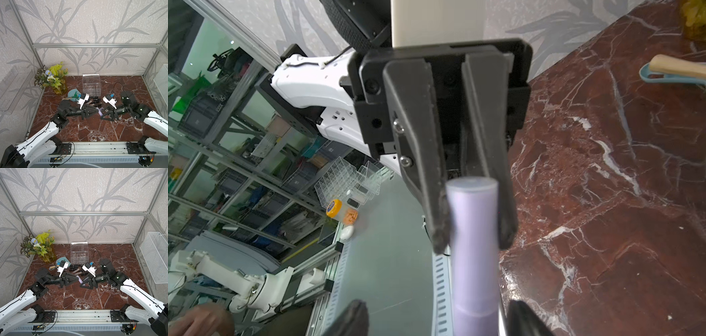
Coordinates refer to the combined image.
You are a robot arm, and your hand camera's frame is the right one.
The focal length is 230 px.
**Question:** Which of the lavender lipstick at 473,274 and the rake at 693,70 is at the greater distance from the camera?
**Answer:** The rake.

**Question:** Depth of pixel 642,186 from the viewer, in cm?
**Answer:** 31.4 cm.

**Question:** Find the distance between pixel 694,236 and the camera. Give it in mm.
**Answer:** 255 mm.

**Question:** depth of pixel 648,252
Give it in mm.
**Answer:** 271 mm.

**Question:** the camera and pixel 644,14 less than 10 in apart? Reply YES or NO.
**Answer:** NO.

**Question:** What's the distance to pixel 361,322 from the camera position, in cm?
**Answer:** 8.6 cm.

